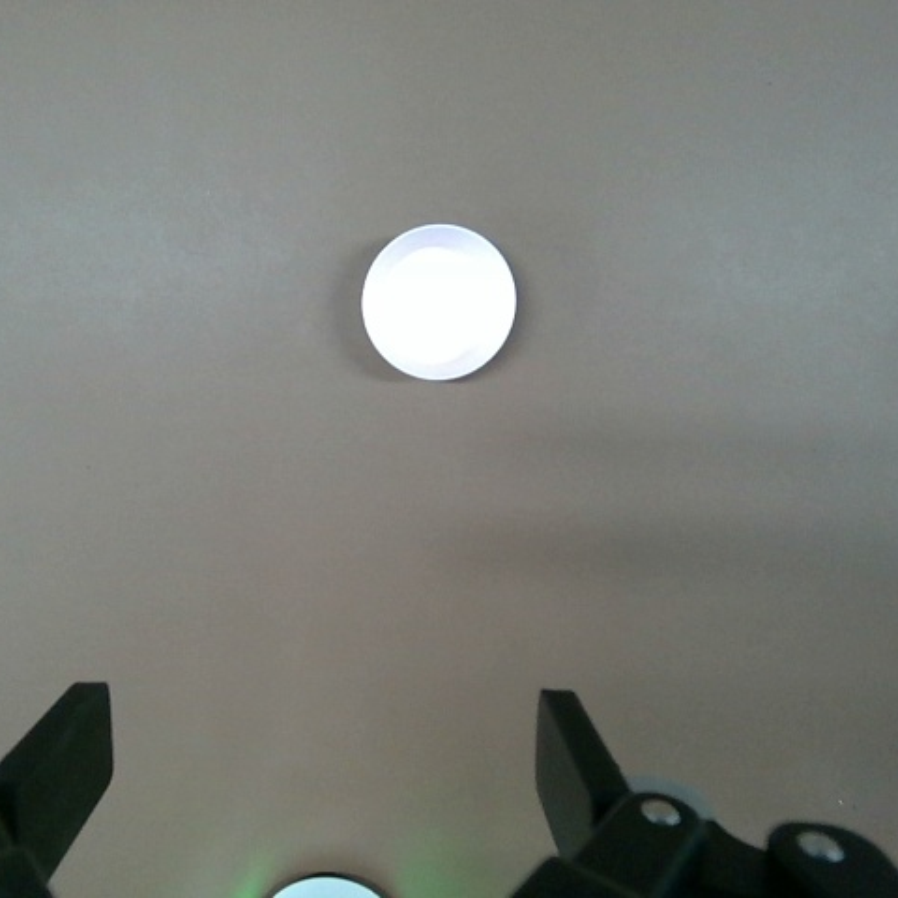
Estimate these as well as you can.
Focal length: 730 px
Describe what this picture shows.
A round white object sits on a plain surface, with the dark jaws of a gripper and part of another pale round object at the bottom edge.

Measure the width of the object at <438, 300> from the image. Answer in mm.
About 124 millimeters

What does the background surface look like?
It is a plain, smooth, grey-brown surface with faint shadows and soft patches of light.

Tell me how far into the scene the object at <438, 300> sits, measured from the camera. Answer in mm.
About 604 millimeters

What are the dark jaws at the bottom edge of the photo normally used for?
Gripping and holding objects

